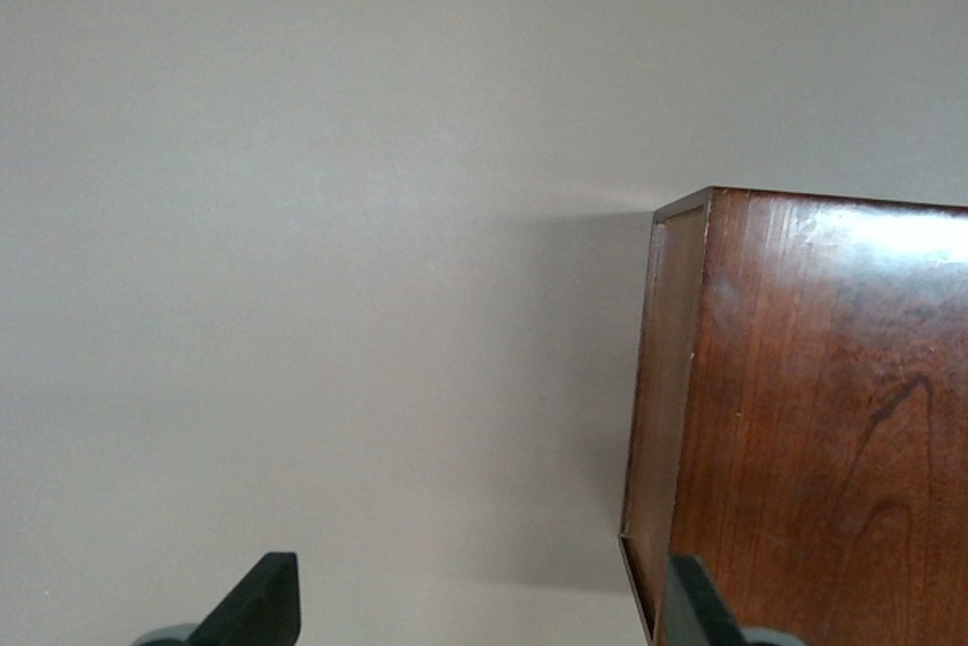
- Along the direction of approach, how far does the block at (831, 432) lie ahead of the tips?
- 0.265 m
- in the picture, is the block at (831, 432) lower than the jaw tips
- no
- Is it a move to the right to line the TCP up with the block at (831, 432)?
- yes
